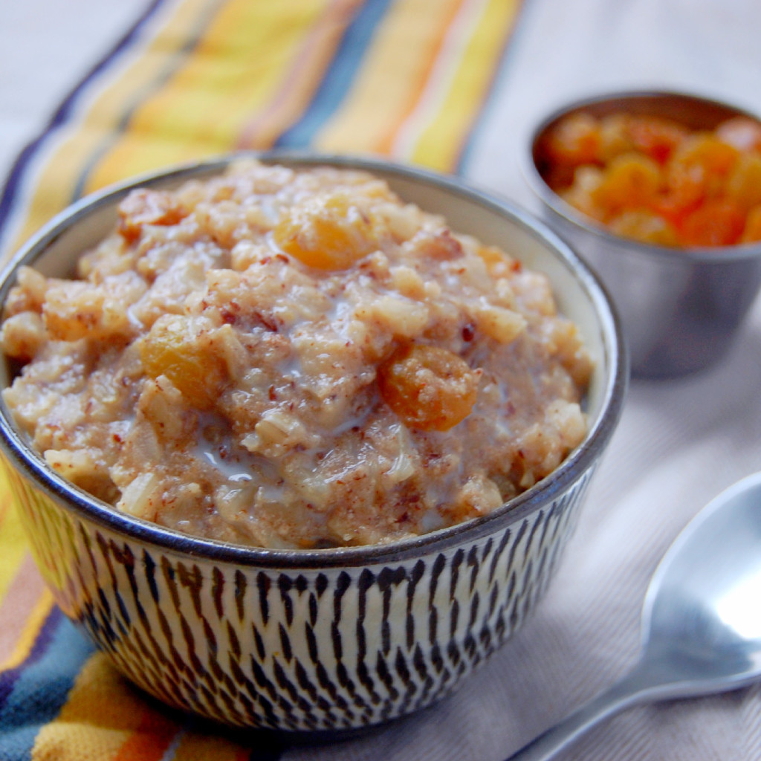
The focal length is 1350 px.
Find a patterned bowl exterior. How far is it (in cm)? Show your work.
Pixel: (293, 619)
Edge pixels: (56, 600), (522, 619)
Apparent span = √((522 − 56)² + (619 − 600)²) = 466 px
Actual span ≈ 8.3 cm
Depth = focal length × actual span / apparent span = 1350 × 8.3 / 466 = 24.0 cm
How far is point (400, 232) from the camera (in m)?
0.279
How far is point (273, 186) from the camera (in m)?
0.289
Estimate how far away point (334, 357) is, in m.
0.246
